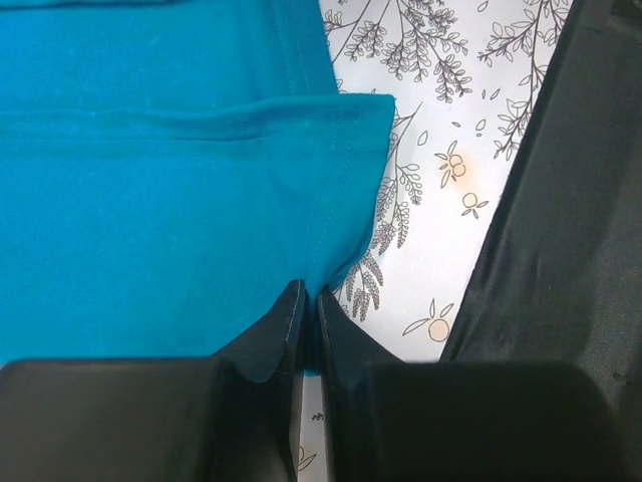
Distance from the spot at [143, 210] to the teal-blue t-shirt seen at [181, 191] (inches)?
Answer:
0.7 in.
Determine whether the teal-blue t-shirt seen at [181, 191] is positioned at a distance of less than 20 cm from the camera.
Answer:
Yep.
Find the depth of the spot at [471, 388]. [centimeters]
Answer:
3.1 cm.
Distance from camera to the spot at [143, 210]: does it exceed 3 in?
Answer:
Yep.
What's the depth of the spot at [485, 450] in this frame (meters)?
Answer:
0.029 m.
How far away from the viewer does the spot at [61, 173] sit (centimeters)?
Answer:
16.3 cm.
